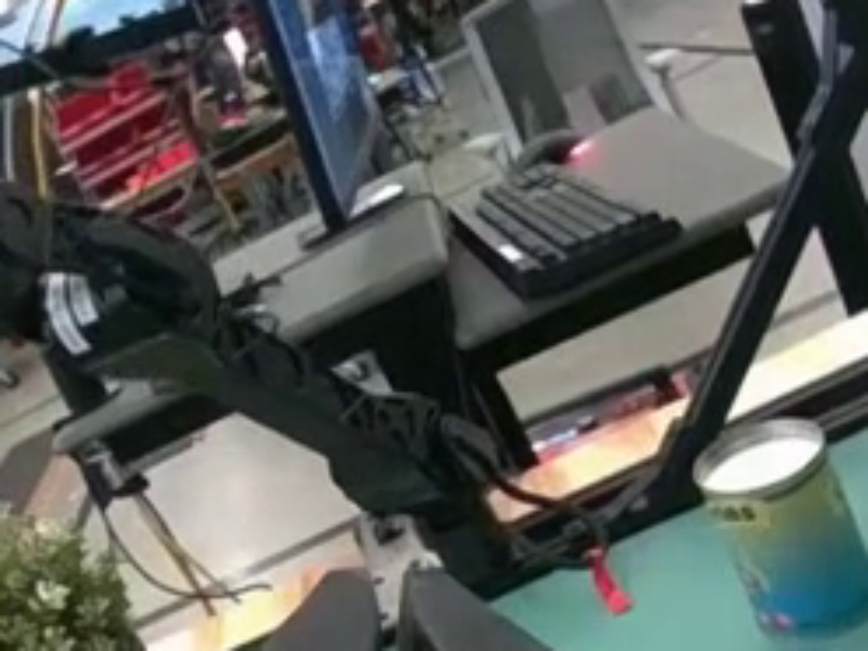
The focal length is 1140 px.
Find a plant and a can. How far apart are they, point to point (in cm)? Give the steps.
Plant: at (12, 621), depth ≈ 66.3 cm
Can: at (768, 477), depth ≈ 57.7 cm
Offset in the image plane ≈ 41.5 cm
Depth offset = 66.3 − 57.7 = 8.6 cm
Distance = √(offset in the image plane² + depth offset²) = √(41.5² + 8.6²) = 42.4 cm
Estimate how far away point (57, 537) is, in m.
0.698
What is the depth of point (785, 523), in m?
0.578
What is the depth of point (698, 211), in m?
1.104
